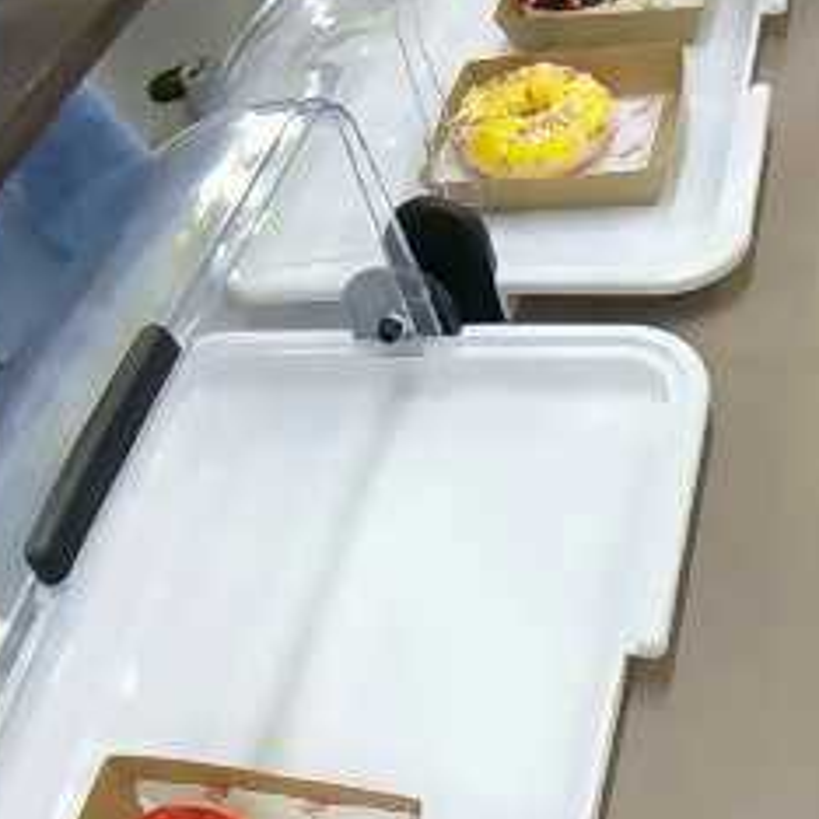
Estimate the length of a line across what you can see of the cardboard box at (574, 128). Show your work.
Real size ≈ 14.8 cm
Edge pixels: (437, 135), (682, 124)
Size in pixels = sqrt((682 - 437)^2 + (135 - 124)^2) = 245 px
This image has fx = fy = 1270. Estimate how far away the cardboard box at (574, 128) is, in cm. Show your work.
Depth = focal length * real size / size in pixels = 1270 * 14.8 / 245 = 76.7 cm
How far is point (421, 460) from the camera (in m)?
0.579
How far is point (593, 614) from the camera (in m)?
0.521
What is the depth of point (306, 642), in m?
0.522
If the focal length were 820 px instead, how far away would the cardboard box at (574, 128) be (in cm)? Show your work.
Depth = focal length * real size / size in pixels = 820 * 14.8 / 245 = 49.5 cm
